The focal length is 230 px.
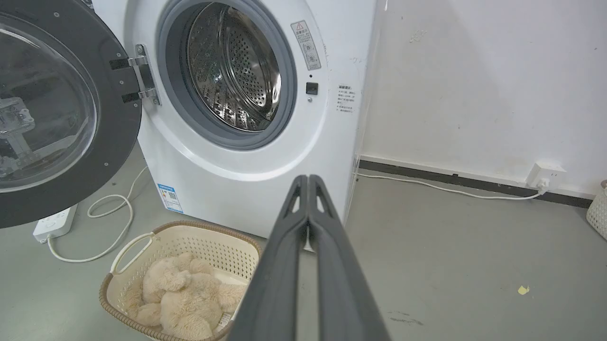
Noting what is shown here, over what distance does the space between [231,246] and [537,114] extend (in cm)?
106.8

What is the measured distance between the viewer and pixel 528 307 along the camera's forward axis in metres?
0.552

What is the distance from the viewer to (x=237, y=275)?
23.94 inches

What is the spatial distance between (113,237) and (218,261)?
404 mm

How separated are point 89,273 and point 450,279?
1006 mm

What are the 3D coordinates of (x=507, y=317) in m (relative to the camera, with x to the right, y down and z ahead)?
(0.498, 0.365, 0.537)

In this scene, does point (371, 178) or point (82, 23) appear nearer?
point (82, 23)

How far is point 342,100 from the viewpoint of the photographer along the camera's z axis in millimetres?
415

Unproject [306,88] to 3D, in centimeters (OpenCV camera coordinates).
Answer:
(0.7, -15.2, 44.5)

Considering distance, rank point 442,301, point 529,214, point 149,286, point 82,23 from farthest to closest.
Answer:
point 529,214 → point 442,301 → point 149,286 → point 82,23

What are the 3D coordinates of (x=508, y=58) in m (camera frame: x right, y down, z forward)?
(0.657, -0.348, 0.714)

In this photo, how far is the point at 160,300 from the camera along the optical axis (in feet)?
1.623

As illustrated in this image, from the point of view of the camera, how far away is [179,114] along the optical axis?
1.918 feet

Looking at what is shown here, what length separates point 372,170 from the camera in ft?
3.495

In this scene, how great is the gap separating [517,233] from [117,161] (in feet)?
3.953

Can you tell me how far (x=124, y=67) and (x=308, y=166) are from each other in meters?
0.462

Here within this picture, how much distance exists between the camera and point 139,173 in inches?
41.39

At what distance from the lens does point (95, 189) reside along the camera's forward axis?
20.58 inches

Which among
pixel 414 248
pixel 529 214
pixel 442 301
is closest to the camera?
pixel 442 301

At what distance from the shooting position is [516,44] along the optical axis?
27.12 inches

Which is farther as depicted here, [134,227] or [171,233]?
[134,227]

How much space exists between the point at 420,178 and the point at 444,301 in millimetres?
544

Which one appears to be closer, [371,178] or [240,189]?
[240,189]
